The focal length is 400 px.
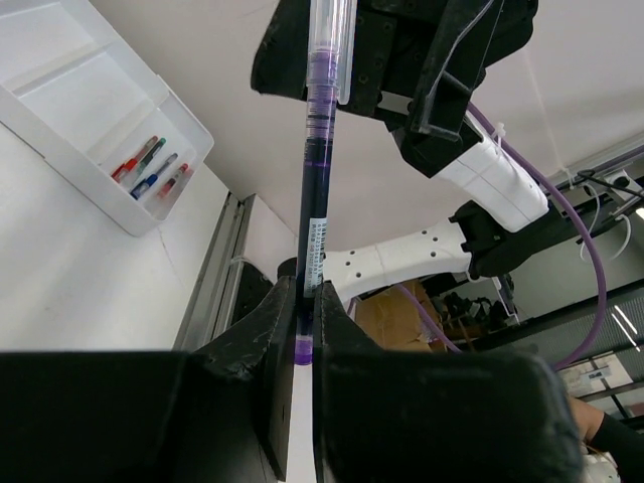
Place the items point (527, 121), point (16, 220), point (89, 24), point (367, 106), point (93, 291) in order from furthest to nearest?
1. point (527, 121)
2. point (89, 24)
3. point (93, 291)
4. point (16, 220)
5. point (367, 106)

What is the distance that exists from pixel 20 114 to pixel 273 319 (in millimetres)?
439

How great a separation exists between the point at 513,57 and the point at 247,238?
20.73 inches

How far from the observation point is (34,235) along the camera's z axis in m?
0.377

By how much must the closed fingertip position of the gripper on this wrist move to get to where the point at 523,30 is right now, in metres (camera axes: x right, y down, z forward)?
(0.149, -0.168, 0.127)

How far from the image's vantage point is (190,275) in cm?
54.3

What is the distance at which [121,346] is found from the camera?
15.88 inches

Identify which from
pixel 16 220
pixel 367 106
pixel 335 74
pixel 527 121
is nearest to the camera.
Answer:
pixel 335 74

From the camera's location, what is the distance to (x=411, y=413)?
3.1 cm

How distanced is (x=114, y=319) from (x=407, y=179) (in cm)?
57.6

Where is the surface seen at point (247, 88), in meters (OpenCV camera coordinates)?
(-0.129, -0.270, 0.677)

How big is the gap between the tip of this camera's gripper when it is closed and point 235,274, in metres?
0.497

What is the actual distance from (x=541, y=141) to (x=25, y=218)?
2.547 feet

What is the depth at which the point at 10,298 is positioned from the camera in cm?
33.5

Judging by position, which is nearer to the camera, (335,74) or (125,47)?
(335,74)

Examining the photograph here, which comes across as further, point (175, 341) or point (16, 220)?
point (175, 341)

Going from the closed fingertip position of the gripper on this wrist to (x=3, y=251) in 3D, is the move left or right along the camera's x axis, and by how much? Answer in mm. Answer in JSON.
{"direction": "left", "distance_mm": 277}

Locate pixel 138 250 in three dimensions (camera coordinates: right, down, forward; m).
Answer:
(-0.225, 0.006, 0.483)

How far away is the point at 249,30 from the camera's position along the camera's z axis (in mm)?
620

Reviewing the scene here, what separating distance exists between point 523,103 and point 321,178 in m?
0.672

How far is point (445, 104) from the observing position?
7.61 inches

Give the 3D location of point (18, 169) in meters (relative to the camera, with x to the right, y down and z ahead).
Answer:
(-0.306, -0.076, 0.394)

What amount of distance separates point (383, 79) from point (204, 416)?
21.2cm

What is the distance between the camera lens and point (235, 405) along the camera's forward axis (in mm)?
49

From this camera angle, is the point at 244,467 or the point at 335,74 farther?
the point at 335,74

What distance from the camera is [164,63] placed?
0.652 meters

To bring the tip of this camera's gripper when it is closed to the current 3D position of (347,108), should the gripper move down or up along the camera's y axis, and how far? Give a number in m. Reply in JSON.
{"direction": "up", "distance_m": 0.093}
